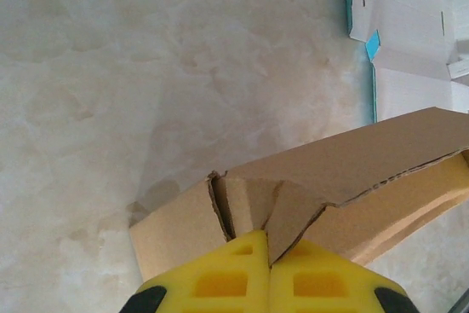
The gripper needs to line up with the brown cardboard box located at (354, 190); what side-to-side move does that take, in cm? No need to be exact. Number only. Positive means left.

-2

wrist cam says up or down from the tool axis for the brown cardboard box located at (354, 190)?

up

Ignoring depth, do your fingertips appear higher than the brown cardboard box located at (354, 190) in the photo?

no

